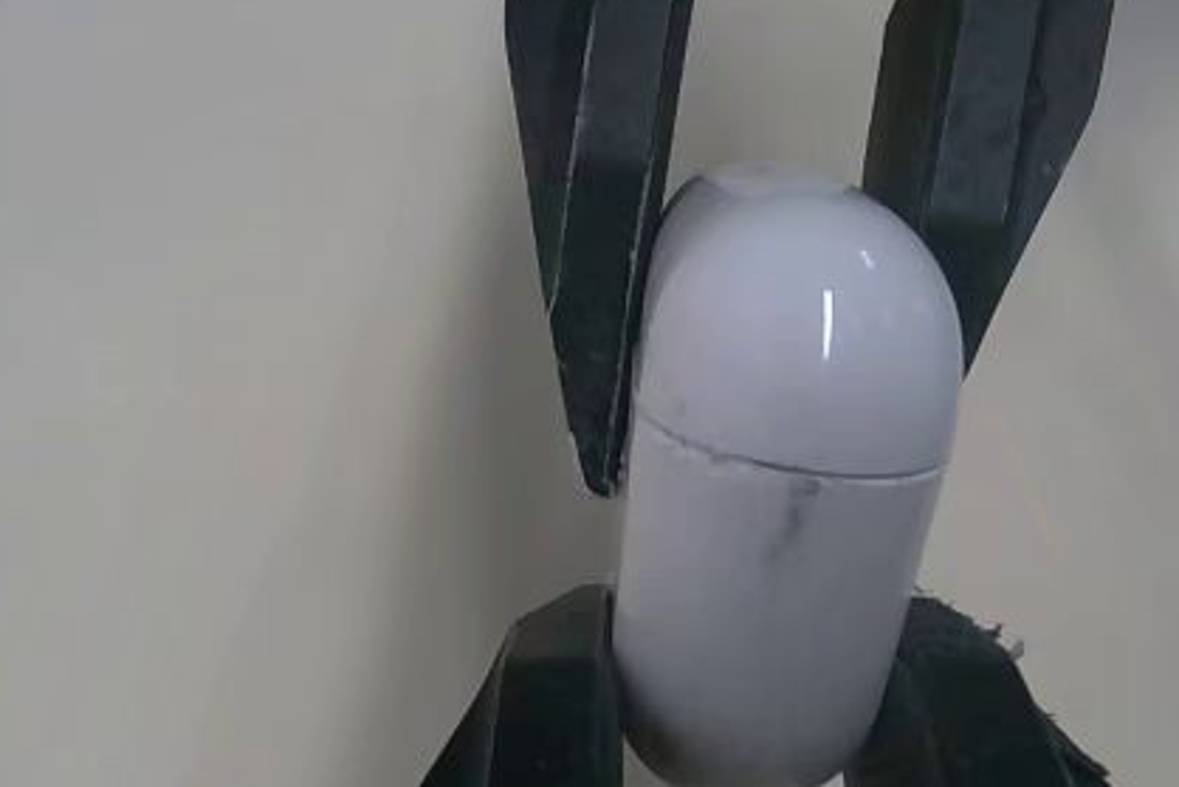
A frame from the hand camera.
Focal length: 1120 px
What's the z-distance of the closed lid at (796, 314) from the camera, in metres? From the lens, the closed lid at (796, 314) is about 0.066 m away.
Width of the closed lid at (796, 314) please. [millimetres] For the closed lid at (796, 314), the width is 20 mm.
